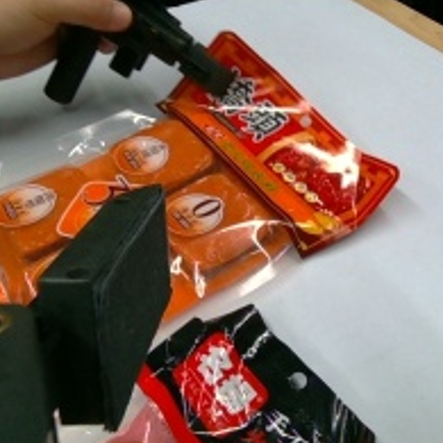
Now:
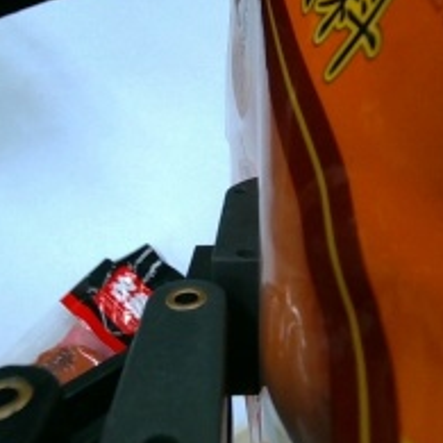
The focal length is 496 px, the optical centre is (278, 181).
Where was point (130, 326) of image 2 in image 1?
[220, 423]
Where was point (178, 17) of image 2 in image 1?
[293, 35]
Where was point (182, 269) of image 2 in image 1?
[294, 345]
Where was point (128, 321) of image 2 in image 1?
[218, 416]
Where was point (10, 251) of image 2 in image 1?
hidden
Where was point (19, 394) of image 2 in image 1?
on the gripper
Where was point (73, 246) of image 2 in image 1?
hidden
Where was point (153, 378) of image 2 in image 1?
on the gripper
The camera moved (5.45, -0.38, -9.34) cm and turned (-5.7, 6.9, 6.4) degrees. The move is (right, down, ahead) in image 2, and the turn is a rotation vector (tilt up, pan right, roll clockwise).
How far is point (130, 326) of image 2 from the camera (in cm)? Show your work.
In image 1: (220, 423)
Lens distortion: small
Without the rotation = (220, 423) rotated by (5.7, -6.9, -6.4) degrees = (186, 376)
Shift in x = 186 - 130 = 56 px
Pixels from centre = 186 - 278 = -92 px
Depth = (focal length * move right - pixels from centre * move ahead) / shift = (496 * 5.45 - (-92) * (-9.34)) / 56 = (2703.2 - 859.28) / 56 = 1843.92 / 56 = 32.9 cm
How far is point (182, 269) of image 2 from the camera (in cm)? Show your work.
In image 1: (294, 345)
Lens distortion: small
Without the rotation = (294, 345) rotated by (5.7, -6.9, -6.4) degrees = (250, 293)
Shift in x = 250 - 182 = 68 px
Pixels from centre = 250 - 278 = -28 px
Depth = (focal length * move right - pixels from centre * move ahead) / shift = (496 * 5.45 - (-28) * (-9.34)) / 68 = (2703.2 - 261.52) / 68 = 2441.68 / 68 = 35.9 cm
